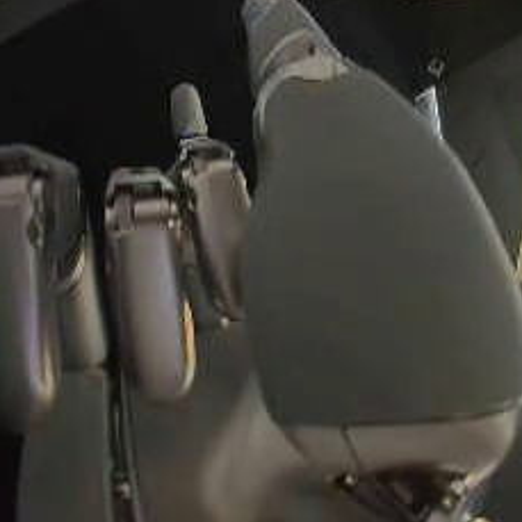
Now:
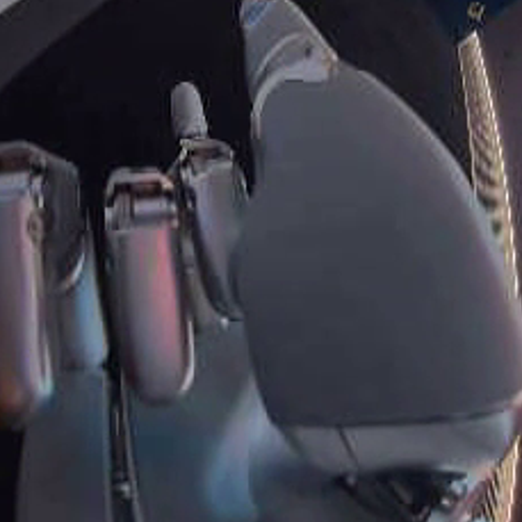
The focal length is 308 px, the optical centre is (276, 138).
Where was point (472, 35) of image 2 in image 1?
[431, 90]
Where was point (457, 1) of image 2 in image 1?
[416, 57]
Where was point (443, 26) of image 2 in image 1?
[401, 80]
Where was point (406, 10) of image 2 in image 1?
[366, 60]
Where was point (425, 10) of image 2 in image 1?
[384, 62]
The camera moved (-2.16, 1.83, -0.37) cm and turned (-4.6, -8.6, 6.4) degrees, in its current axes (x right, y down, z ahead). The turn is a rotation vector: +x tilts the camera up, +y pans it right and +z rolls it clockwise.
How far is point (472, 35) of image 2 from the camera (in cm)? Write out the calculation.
Same point in image 1: (431, 90)
Lens distortion: too large to triangulate
Depth ~ 212.6 cm
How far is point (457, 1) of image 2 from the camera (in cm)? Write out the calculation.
Same point in image 1: (416, 57)
Lens distortion: too large to triangulate
Depth ~ 209.5 cm
